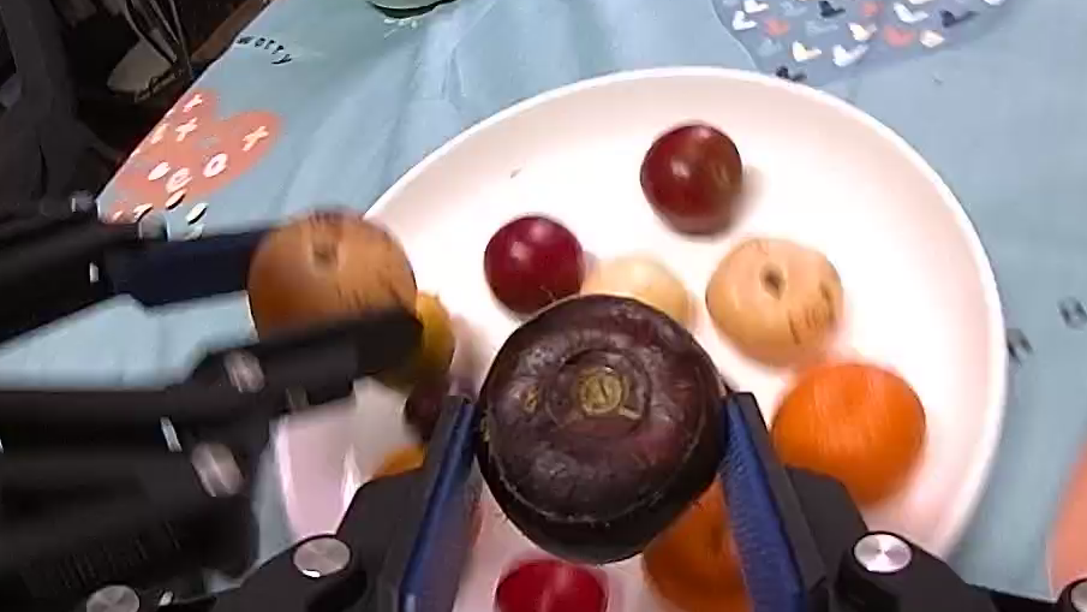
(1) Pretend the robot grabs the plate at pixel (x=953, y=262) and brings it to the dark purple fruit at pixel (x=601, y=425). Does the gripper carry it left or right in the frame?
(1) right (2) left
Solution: 2
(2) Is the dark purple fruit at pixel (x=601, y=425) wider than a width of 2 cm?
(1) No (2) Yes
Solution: 2
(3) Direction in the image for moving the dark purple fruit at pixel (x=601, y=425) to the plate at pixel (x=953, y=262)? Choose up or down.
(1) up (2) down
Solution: 1
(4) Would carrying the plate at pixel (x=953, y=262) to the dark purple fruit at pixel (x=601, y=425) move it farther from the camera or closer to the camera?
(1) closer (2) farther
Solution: 1
